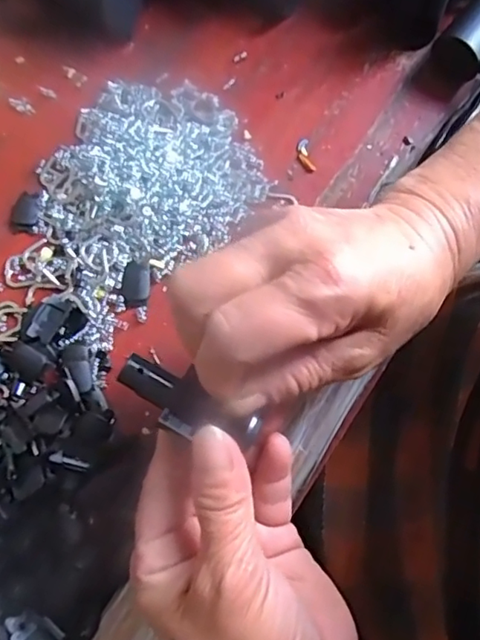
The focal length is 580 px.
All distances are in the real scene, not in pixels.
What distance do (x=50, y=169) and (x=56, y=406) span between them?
13.5 centimetres

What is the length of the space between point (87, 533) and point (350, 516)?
0.467ft

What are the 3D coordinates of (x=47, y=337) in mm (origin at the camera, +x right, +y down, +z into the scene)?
(-95, 8, 294)

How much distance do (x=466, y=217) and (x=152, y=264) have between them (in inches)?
6.41

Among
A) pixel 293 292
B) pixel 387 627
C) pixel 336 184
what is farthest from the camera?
pixel 336 184

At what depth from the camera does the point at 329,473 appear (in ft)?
1.11

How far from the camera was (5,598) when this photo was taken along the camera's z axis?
0.26 m

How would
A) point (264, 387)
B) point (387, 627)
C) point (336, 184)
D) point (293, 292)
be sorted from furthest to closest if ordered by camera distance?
point (336, 184)
point (387, 627)
point (264, 387)
point (293, 292)

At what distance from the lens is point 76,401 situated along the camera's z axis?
282 millimetres

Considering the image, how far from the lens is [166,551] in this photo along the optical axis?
8.21 inches

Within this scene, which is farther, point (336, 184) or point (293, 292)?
point (336, 184)

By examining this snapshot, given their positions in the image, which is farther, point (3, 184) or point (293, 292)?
point (3, 184)

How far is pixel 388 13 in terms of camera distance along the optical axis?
0.35 m

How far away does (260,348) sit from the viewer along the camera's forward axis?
177 millimetres

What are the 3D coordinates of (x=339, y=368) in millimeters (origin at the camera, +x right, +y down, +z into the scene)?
(35, 17, 202)

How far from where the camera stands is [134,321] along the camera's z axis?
30.3 centimetres

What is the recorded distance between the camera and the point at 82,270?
0.31 m

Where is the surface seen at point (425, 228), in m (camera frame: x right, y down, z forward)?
(0.069, -0.034, 0.211)

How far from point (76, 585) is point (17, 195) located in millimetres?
204

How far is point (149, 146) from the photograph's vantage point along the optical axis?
1.057 feet

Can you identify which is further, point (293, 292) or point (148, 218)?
point (148, 218)

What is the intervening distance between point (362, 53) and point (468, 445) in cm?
23.8

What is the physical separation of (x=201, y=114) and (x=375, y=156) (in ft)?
0.34
